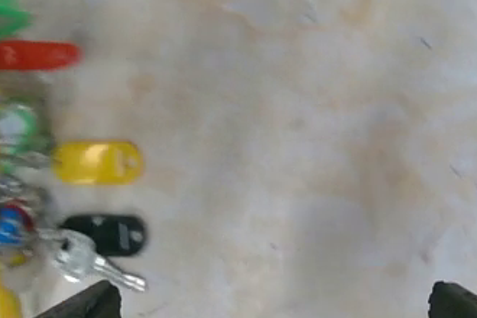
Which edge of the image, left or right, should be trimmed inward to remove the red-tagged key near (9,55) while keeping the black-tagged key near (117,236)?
left
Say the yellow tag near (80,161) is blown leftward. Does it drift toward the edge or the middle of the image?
the edge
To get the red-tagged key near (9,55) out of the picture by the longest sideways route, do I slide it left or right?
right
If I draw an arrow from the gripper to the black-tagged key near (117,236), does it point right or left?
left
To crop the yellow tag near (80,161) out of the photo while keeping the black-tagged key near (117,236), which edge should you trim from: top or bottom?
top
